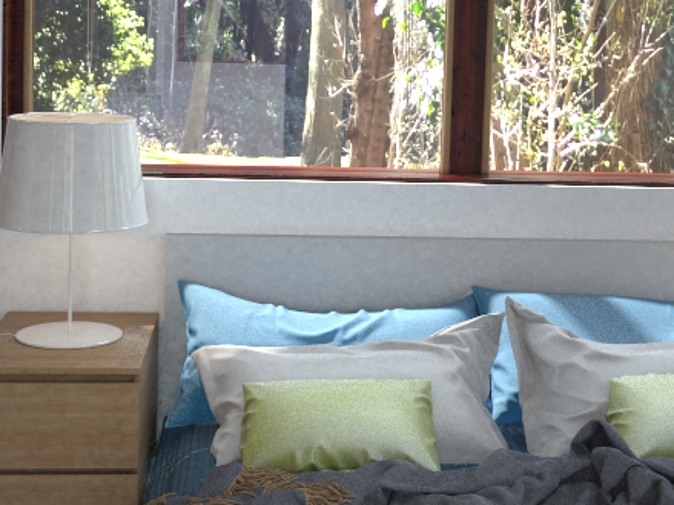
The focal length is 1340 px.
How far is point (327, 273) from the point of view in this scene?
3.95 metres

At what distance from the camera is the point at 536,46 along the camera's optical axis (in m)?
4.04

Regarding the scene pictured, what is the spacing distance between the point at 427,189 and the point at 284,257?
1.52 feet

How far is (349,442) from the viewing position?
3175 millimetres

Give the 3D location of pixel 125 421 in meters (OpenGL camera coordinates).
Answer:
(-0.52, -0.41, -3.38)

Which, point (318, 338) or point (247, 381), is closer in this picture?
point (247, 381)

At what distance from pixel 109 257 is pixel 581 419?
1445mm

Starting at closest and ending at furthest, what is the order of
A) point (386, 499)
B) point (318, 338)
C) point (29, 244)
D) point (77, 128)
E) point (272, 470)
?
point (386, 499) → point (272, 470) → point (77, 128) → point (318, 338) → point (29, 244)

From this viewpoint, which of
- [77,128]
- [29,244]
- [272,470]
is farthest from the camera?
[29,244]

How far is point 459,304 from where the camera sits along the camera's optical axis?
153 inches

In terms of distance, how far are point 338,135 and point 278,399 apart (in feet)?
3.48

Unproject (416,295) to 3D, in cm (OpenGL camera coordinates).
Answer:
(24, -12, -398)

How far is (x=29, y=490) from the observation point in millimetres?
3394

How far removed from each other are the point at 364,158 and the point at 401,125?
0.50 feet

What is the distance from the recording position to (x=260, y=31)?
157 inches

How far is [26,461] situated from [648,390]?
154cm

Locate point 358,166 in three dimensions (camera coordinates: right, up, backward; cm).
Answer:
(7, 26, -408)

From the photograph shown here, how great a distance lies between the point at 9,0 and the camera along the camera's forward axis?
12.6 ft

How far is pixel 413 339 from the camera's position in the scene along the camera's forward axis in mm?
3591

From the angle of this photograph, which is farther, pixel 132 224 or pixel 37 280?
pixel 37 280

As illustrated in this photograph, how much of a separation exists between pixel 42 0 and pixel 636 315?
1.96 meters

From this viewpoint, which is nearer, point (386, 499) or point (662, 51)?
point (386, 499)

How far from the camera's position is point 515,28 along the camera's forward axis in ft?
13.2
